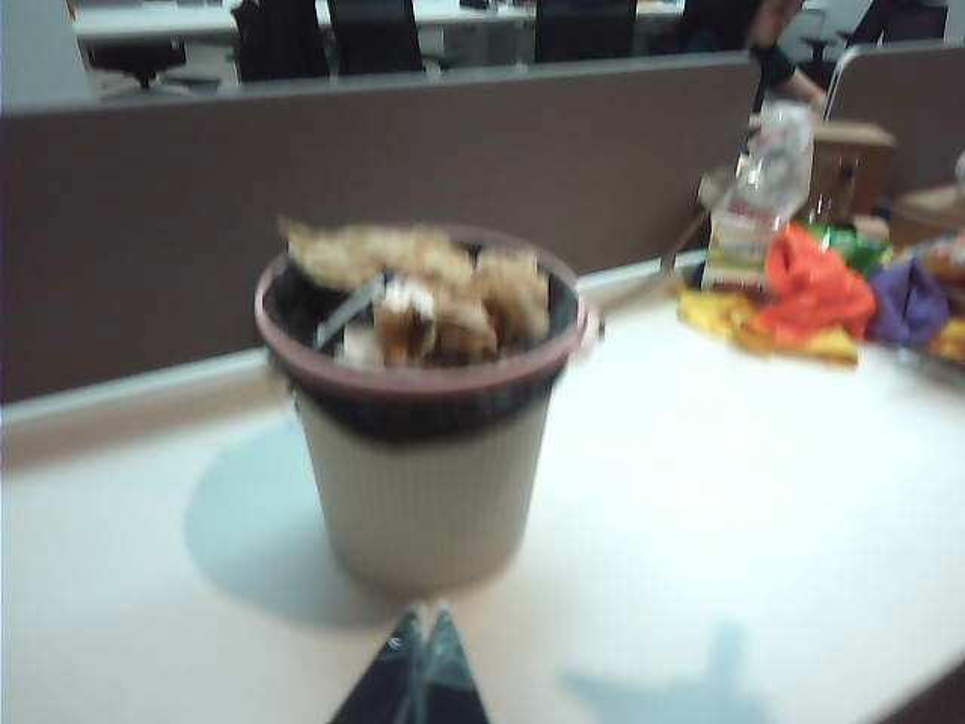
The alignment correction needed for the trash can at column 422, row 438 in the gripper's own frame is 0.042 meters to the left and 0.186 meters down.
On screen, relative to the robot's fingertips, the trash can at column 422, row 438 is higher.
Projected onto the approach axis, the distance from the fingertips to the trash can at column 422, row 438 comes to 0.311 meters.
